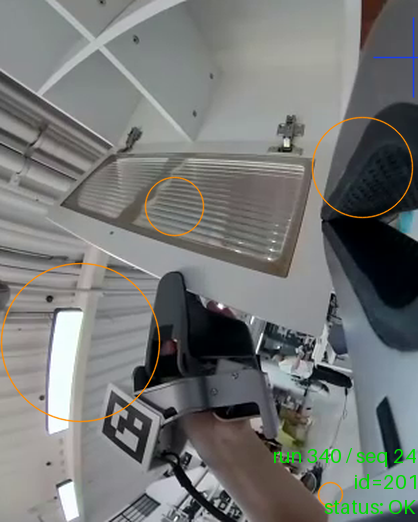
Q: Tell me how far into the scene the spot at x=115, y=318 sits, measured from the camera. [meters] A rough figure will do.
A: About 2.1 meters.
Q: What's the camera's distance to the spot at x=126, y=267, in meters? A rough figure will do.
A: About 2.1 meters.
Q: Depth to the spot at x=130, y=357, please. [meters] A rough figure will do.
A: About 2.5 meters.
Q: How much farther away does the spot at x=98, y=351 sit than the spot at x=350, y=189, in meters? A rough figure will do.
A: About 2.0 meters.
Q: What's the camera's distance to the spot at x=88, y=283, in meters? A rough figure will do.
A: About 1.5 meters.
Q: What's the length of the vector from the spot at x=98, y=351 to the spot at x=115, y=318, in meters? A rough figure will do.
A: About 0.4 meters.
